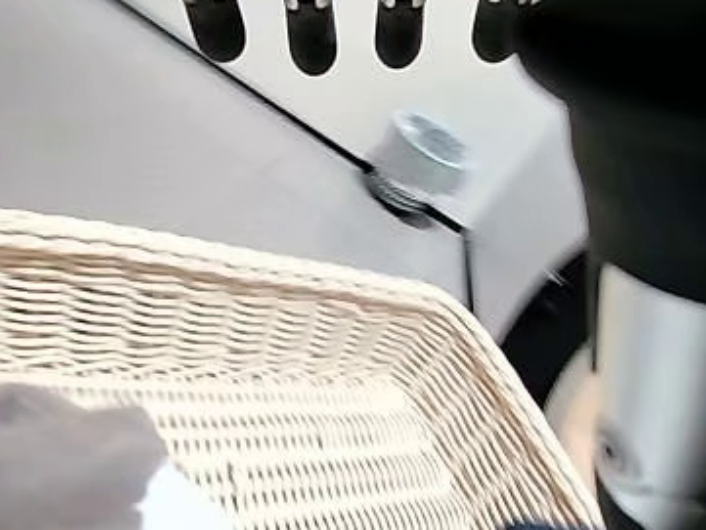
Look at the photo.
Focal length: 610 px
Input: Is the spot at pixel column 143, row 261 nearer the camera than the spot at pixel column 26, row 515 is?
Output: No.
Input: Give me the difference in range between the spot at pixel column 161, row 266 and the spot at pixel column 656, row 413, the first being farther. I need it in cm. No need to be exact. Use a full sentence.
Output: The front-to-back separation from the spot at pixel column 656, row 413 back to the spot at pixel column 161, row 266 is 23 centimeters.
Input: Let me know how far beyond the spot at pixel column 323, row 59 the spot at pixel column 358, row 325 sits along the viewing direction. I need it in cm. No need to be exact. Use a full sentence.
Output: Compared with the spot at pixel column 323, row 59, the spot at pixel column 358, row 325 is farther from the lens by 23 centimeters.
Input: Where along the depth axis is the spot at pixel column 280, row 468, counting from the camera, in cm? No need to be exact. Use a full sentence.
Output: From the viewpoint of this photo, the spot at pixel column 280, row 468 is 34 centimeters away.
